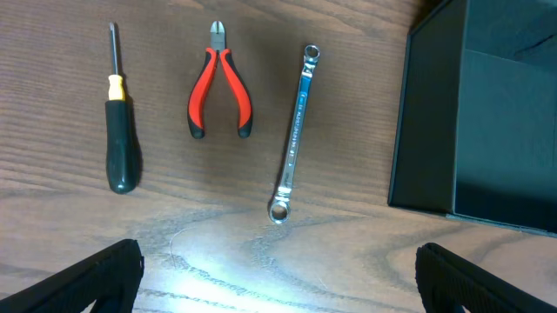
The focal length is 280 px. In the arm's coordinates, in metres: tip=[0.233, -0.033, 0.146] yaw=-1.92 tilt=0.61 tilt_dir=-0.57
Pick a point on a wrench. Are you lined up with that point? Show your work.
Wrench: at (279, 207)
Going straight down, the gripper lands at: (252, 219)
Offset right in the picture ≈ 0.024 m
Offset up in the picture ≈ 0.010 m
Picture right, in the arm's axes = (cos(yaw), sin(yaw)) = (cos(-1.92), sin(-1.92)) = (-0.342, -0.940)
Picture up, in the arm's axes = (-sin(yaw), cos(yaw)) = (0.940, -0.342)
Move = offset right · picture right + offset up · picture up = 0.024 · (-0.342, -0.940) + 0.010 · (0.940, -0.342) = (0.001, -0.026) m
New position = tip + move = (0.233, -0.033) + (0.001, -0.026) = (0.234, -0.059) m
Length of the move = √(0.001² + (-0.026)²) = 0.026 m
Lined up (within 0.02 m)? 0.026 ≥ 0.02, so no
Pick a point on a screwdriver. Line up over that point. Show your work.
Screwdriver: at (123, 149)
Going straight down, the gripper lands at: (252, 219)
Offset right in the picture ≈ -0.104 m
Offset up in the picture ≈ 0.056 m
Picture right, in the arm's axes = (cos(yaw), sin(yaw)) = (cos(-1.92), sin(-1.92)) = (-0.342, -0.940)
Picture up, in the arm's axes = (-sin(yaw), cos(yaw)) = (0.940, -0.342)
Move = offset right · picture right + offset up · picture up = -0.104 · (-0.342, -0.940) + 0.056 · (0.940, -0.342) = (0.088, 0.079) m
New position = tip + move = (0.233, -0.033) + (0.088, 0.079) = (0.321, 0.046) m
Length of the move = √(0.088² + 0.079²) = 0.118 m
Lined up before the move (within 0.02 m)? 0.118 ≥ 0.02, so no
